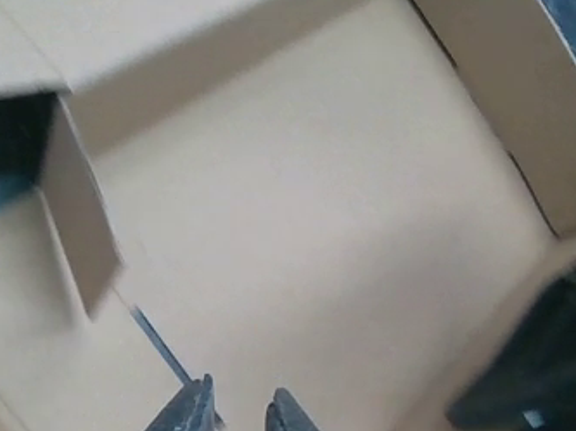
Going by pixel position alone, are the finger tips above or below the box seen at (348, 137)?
below
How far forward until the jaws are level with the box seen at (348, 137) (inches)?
8.3 inches
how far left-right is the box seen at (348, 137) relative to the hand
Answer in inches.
right by 2.1 inches
